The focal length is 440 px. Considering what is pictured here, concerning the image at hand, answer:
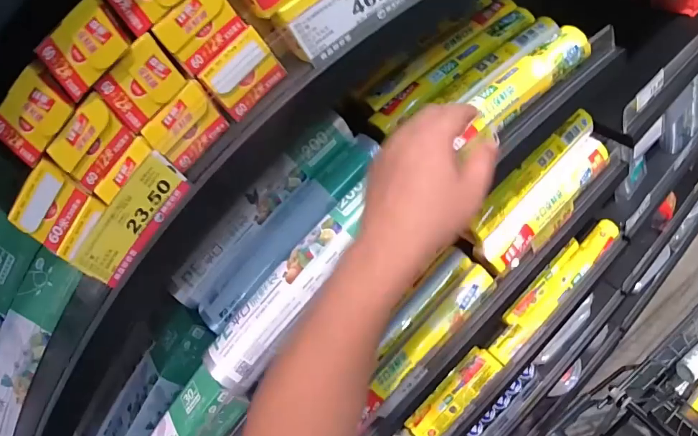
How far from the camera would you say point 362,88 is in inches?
21.59

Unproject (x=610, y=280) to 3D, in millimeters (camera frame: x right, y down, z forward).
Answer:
(644, 146, 951)

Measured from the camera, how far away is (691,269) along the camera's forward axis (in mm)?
1190

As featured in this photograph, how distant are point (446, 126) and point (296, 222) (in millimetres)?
205

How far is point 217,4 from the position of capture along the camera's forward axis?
0.26 m

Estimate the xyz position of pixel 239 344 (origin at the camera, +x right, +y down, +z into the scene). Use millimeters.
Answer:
(-107, 111, 393)

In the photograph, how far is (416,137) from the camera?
0.30 meters

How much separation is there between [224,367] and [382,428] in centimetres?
28.6

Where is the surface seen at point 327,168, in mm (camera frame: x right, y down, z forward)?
(-24, -51, 459)

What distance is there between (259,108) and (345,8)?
88 mm

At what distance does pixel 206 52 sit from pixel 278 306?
0.23 metres

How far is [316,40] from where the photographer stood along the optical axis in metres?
0.28

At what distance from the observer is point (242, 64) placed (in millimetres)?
277

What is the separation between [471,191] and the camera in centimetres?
30.5

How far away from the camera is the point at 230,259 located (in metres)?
0.44

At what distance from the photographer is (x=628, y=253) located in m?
0.95

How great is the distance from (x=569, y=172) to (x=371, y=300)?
1.360ft
